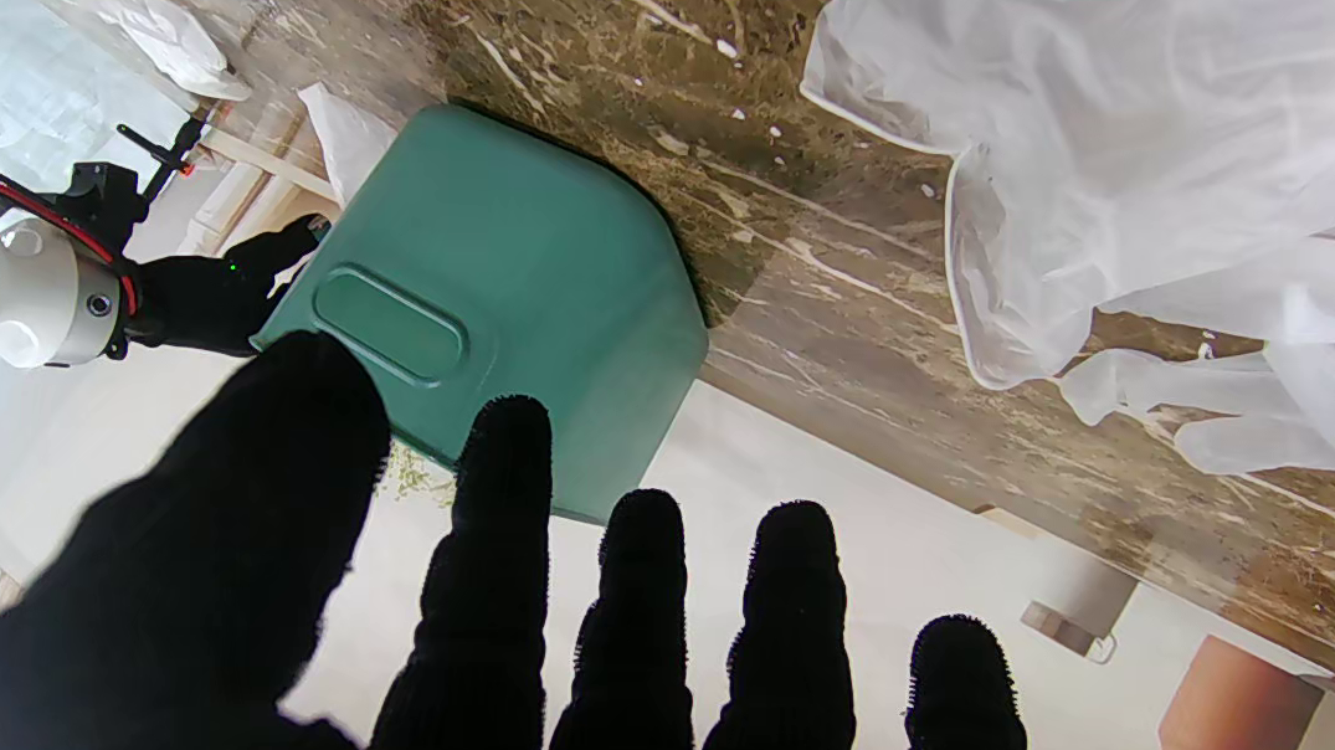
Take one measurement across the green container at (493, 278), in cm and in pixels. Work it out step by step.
Actual size ≈ 14.5 cm
Edges: (420, 451), (602, 167)
Apparent size = √((602 − 420)² + (451 − 167)²) = 337 px
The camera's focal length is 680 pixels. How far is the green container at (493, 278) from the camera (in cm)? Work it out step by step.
Distance = focal length × actual size ÷ apparent size = 680 × 14.5 ÷ 337 = 29.3 cm
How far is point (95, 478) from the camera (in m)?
0.949
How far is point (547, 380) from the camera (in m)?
0.293
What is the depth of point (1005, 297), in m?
0.152
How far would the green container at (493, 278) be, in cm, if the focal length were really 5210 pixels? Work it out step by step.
Distance = focal length × actual size ÷ apparent size = 5210 × 14.5 ÷ 337 = 224.2 cm
